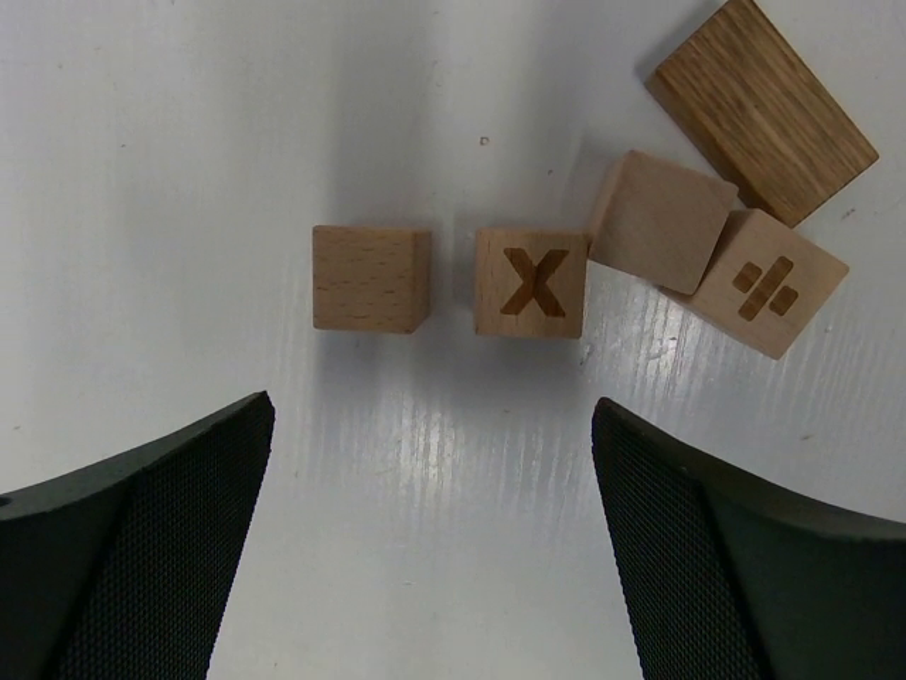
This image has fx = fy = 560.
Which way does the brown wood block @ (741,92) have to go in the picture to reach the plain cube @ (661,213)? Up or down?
down
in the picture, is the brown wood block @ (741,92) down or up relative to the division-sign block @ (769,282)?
up
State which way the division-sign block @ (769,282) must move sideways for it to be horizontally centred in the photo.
left
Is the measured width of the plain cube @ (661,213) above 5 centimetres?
No
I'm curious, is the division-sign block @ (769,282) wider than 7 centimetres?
No
